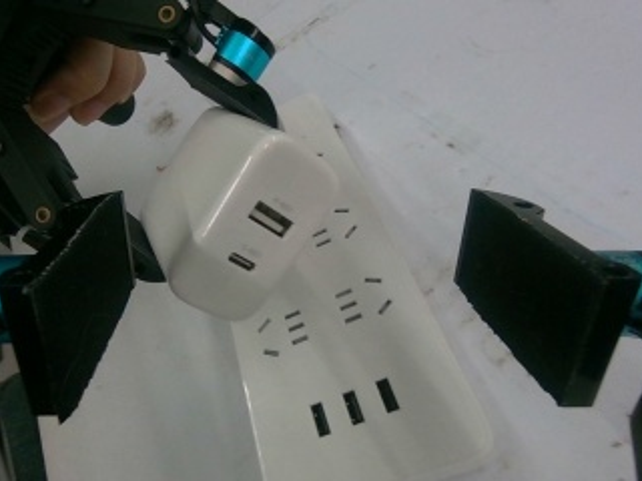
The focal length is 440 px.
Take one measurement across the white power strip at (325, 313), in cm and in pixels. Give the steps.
Physical size ≈ 8.3 cm
Edges: (240, 357), (408, 271)
Apparent size = √((408 - 240)² + (357 - 271)²) = 189 px
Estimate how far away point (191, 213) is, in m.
0.118
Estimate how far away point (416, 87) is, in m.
0.276
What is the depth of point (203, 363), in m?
0.239
